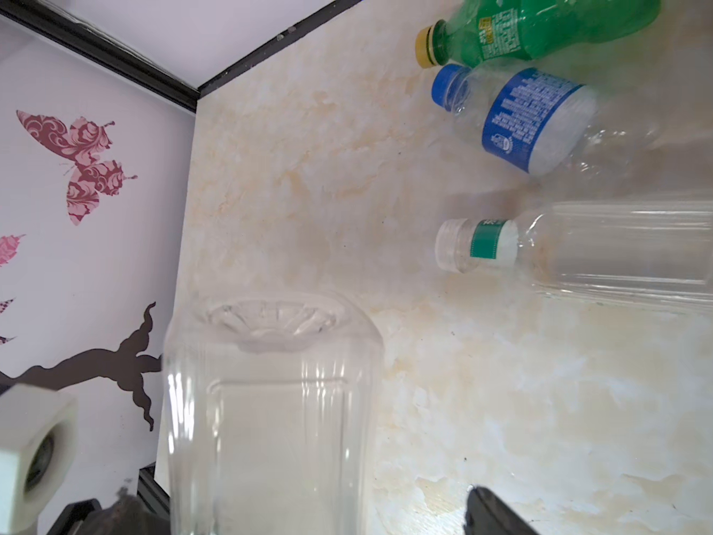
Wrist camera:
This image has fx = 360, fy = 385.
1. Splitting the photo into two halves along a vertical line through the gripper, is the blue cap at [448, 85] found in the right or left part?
right
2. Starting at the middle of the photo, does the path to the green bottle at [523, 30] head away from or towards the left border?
away from
